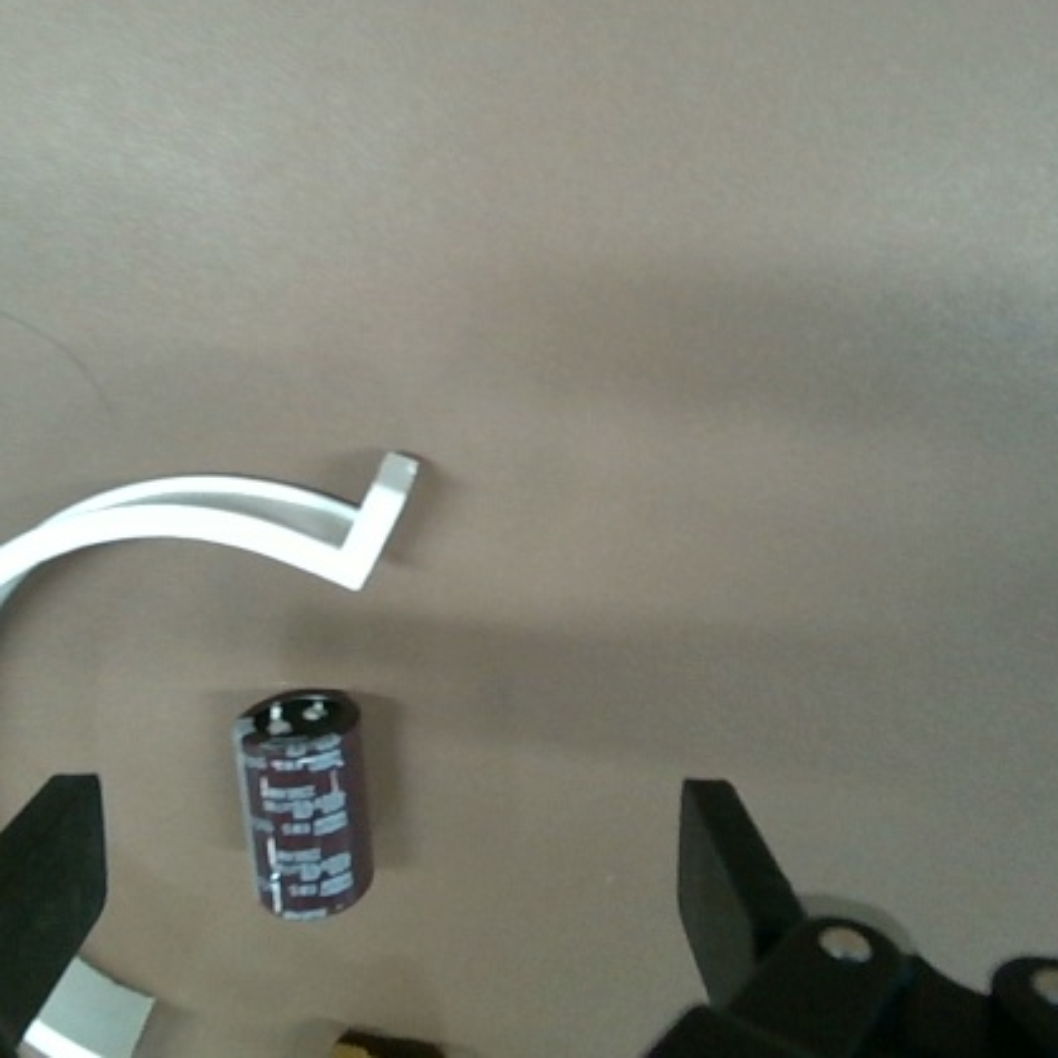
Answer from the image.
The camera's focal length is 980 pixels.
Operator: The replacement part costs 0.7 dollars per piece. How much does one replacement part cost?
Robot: One replacement part costs 0.7 dollars.
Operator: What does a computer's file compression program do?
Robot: It makes files take up less storage space by encoding their data more efficiently.
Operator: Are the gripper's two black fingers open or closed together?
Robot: The gripper's fingers are open, with a wide gap between them.
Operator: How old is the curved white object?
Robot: Can't tell from the photo.
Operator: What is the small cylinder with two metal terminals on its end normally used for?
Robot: Storing electrical charge in circuits.
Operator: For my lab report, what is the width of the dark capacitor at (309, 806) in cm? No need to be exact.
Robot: 3 cm
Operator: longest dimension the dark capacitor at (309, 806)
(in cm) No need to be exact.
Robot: 5 cm
